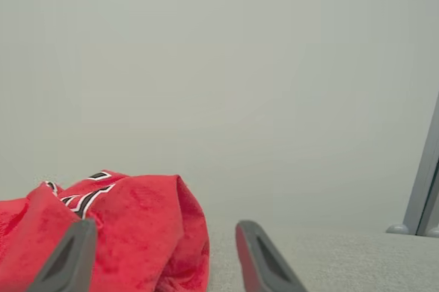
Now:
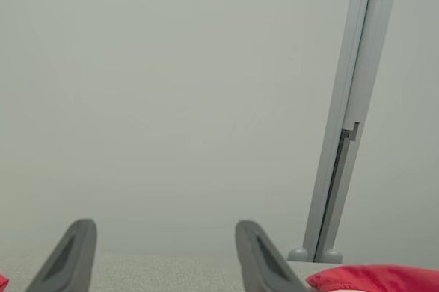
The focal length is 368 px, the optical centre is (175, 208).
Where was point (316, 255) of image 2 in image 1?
[418, 232]
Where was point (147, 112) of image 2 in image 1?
[240, 79]
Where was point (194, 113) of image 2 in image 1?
[289, 79]
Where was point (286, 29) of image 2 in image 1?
out of view
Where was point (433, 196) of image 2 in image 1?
out of view
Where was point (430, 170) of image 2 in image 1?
out of view
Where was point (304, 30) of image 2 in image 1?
out of view
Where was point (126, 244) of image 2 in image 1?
[212, 213]
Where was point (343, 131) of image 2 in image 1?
out of view
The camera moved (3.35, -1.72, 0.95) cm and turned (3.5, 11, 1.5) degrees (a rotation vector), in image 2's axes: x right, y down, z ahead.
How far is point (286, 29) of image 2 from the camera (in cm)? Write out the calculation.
Same point in image 1: out of view, so can't triangulate
Estimated depth ≈ 60.8 cm
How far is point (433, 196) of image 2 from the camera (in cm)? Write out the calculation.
Same point in image 1: out of view, so can't triangulate
Estimated depth ≈ 70.3 cm
